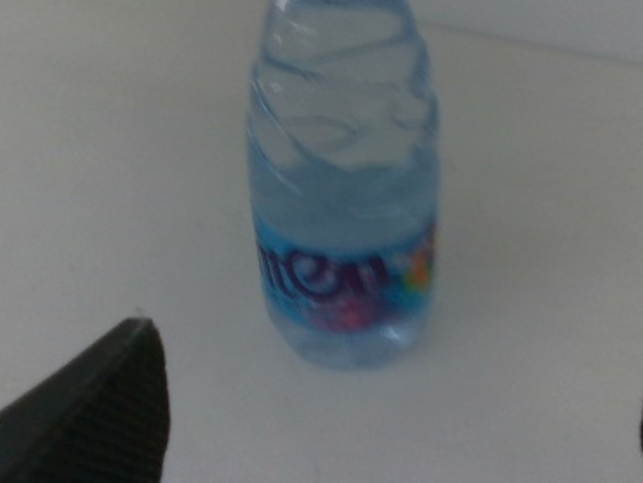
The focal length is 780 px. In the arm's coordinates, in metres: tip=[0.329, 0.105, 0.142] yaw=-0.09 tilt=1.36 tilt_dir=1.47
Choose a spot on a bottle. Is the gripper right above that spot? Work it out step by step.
Bottle: pixel (343, 134)
Where the gripper would land: below the image
Offset right in the image ≈ -0.012 m
Offset up in the image ≈ 0.124 m
Image right, in the arm's axes = (cos(yaw), sin(yaw)) = (cos(-0.09), sin(-0.09)) = (0.996, -0.090)
Image up, in the arm's axes = (-sin(yaw), cos(yaw)) = (0.090, 0.996)
Move = offset right × image right + offset up × image up = -0.012 × (0.996, -0.090) + 0.124 × (0.090, 0.996) = (-0.001, 0.125) m
Target = tip + move = (0.329, 0.105) + (-0.001, 0.125) = (0.328, 0.230) m
Length of the move = √((-0.001)² + 0.125²) = 0.125 m
Lined up (within 0.02 m)? 0.125 ≥ 0.02, so no
